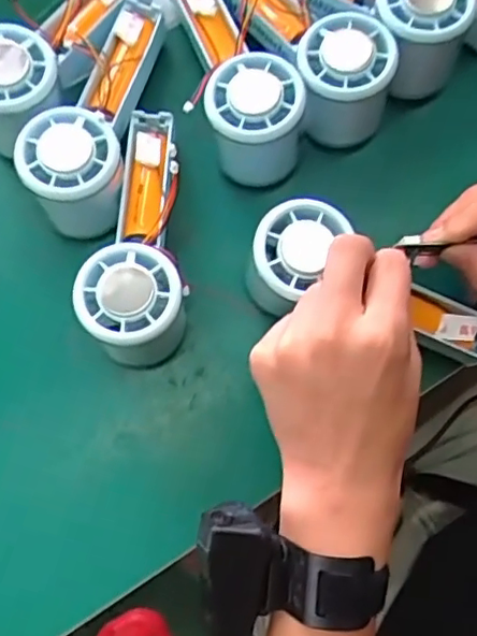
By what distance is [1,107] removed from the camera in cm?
37.1

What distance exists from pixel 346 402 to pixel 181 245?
16.1 cm

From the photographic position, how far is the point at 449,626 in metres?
0.467

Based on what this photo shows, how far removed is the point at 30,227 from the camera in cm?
41.6

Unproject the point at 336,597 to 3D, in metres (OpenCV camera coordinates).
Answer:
(0.046, 0.130, 0.295)

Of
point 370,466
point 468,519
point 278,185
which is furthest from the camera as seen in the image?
point 468,519

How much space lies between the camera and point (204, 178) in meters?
0.410

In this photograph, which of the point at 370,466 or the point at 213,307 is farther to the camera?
the point at 213,307

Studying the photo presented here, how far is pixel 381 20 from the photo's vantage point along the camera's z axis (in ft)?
1.280

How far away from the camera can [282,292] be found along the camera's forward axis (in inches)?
13.80

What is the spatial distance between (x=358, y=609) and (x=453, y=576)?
0.728 ft

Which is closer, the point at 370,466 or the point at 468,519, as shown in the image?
the point at 370,466

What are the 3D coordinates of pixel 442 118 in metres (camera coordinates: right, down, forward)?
(0.140, -0.137, 0.449)

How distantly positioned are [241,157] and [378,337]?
0.524 feet

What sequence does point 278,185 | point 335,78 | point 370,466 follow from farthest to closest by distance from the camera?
point 278,185
point 335,78
point 370,466

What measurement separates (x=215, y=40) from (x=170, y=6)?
52 millimetres

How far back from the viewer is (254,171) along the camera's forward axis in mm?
403

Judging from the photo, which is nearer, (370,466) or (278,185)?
(370,466)

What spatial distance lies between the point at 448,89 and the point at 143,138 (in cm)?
20.5

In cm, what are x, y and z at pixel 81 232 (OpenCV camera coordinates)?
(-9.9, -5.4, 40.9)

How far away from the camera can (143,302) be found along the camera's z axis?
0.345m

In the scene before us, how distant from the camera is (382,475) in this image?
1.001ft

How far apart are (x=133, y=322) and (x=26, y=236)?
0.400 feet
